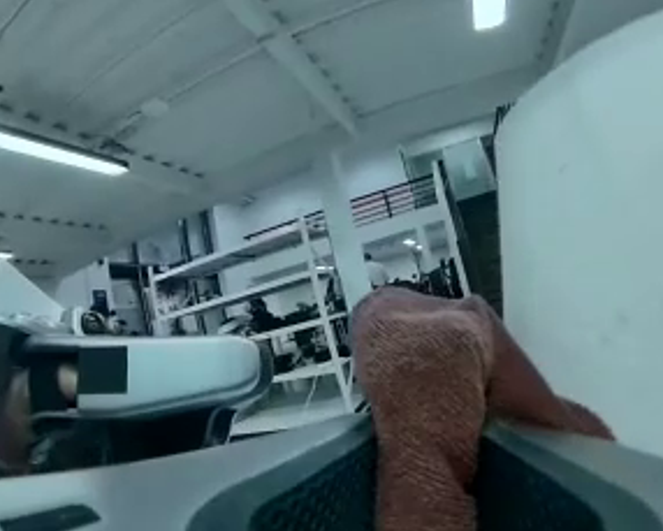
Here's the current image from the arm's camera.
**Question:** How much extra distance from the camera does the spot at <251, 161> have compared with the spot at <214, 17>, in feet?
**Answer:** 6.6ft.

**Question:** Is the spot at <351, 272> or the spot at <130, 61> the nearer one?
**Answer:** The spot at <130, 61>.

**Question:** the depth at the spot at <256, 75>, in feet?
**Answer:** 8.5ft.

**Question:** Guess how far the spot at <348, 100> is from the lens. (in feet)
**Answer:** 10.3ft.

**Question:** What distance is the spot at <172, 68> from the camera at, in feet?
**Answer:** 7.6ft.

